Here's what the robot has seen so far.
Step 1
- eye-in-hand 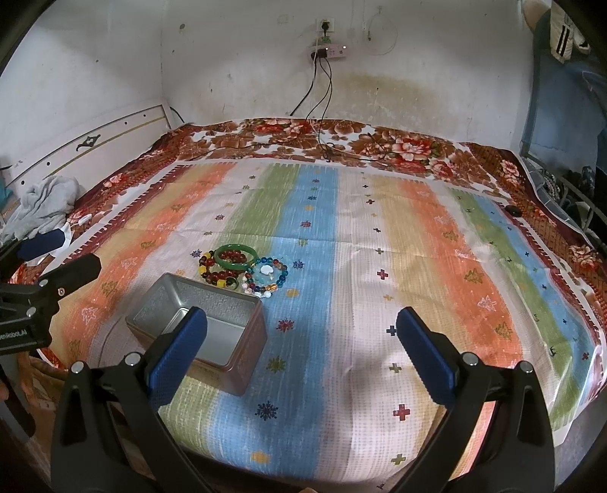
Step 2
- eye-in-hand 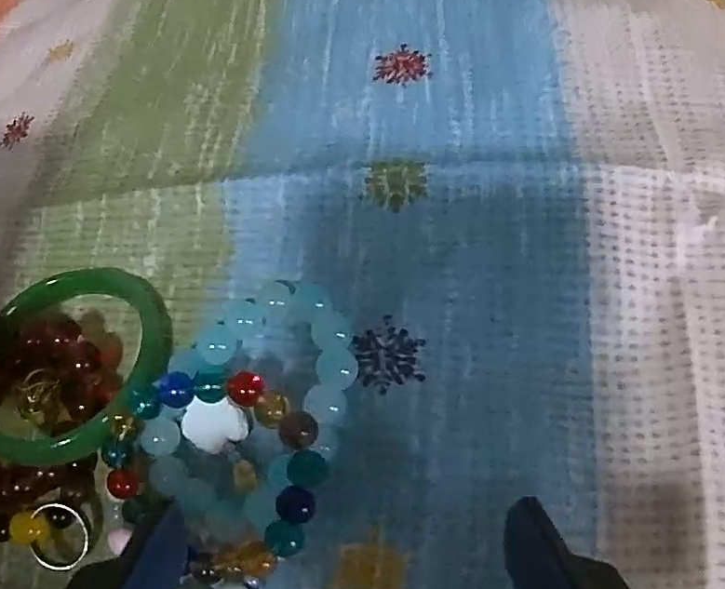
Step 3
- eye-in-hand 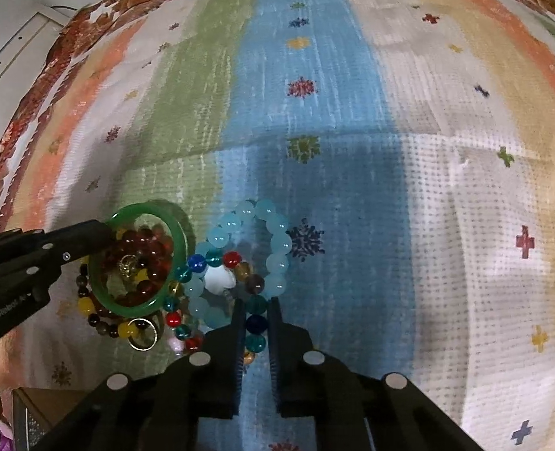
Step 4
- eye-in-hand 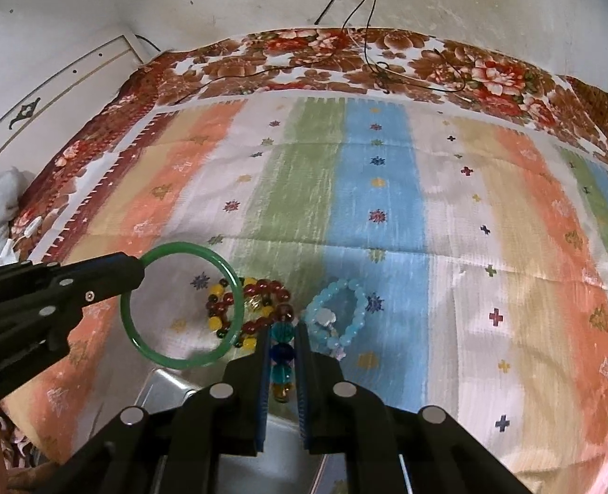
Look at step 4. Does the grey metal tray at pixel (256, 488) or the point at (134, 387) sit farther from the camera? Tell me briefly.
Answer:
Probably the point at (134, 387).
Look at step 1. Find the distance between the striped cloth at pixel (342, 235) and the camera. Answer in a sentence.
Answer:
The camera is 44.5 cm from the striped cloth at pixel (342, 235).
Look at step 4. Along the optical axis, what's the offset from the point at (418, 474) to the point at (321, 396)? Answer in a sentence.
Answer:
That's about 2.5 cm.
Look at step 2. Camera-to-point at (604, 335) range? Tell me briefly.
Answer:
Around 15.1 cm.
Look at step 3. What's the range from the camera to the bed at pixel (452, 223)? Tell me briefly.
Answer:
About 12.3 cm from the camera.
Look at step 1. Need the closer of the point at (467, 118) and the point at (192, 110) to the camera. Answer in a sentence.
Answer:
The point at (467, 118) is in front.
